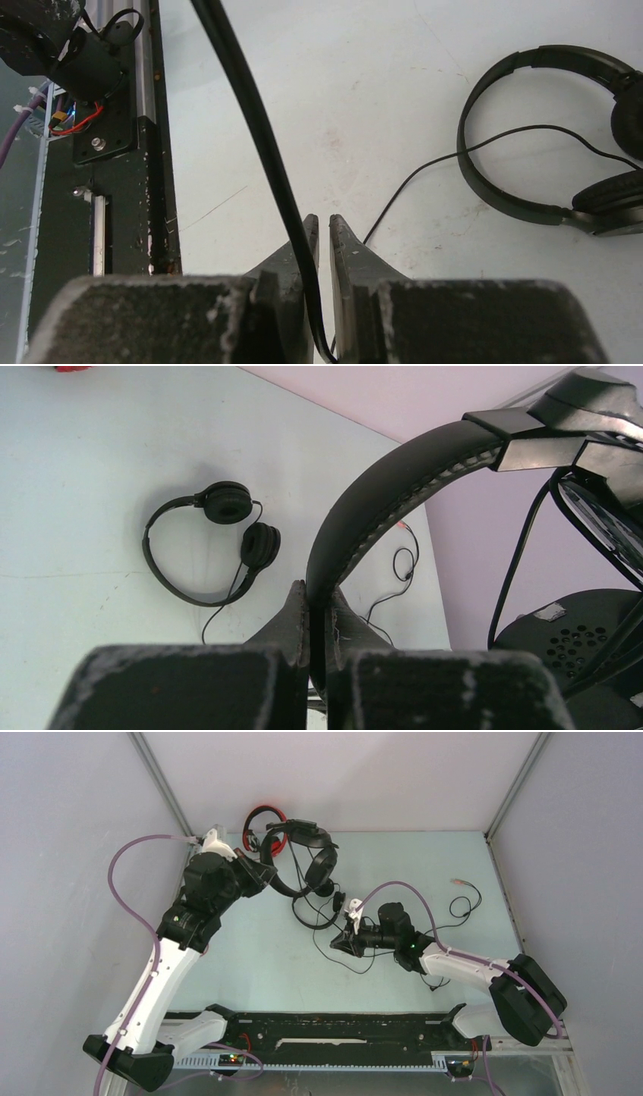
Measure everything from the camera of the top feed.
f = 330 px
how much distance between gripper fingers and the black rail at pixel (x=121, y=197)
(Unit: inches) 10.8 inches
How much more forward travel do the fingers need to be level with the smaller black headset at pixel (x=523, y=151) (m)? 0.120 meters
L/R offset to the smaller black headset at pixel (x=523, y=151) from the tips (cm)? 17.6 centimeters to the right
